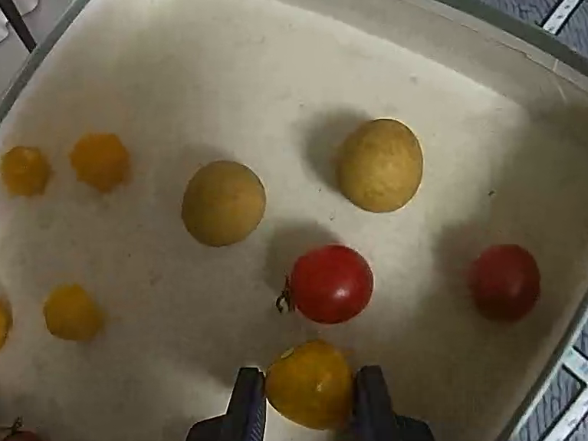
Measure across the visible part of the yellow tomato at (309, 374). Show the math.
True size ≈ 2.2 cm
Edge pixels: (309, 341), (309, 427)
Size in the image = 427 - 341 = 86 px
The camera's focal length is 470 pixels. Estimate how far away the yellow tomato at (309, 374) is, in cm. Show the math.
Distance from the camera = focal length × true size / size in the image = 470 × 2.2 / 86 = 12.0 cm
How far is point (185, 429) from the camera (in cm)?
14.2
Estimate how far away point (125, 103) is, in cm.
17.7
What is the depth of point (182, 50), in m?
0.175
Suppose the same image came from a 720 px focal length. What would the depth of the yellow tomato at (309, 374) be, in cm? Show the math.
Distance from the camera = focal length × true size / size in the image = 720 × 2.2 / 86 = 18.4 cm
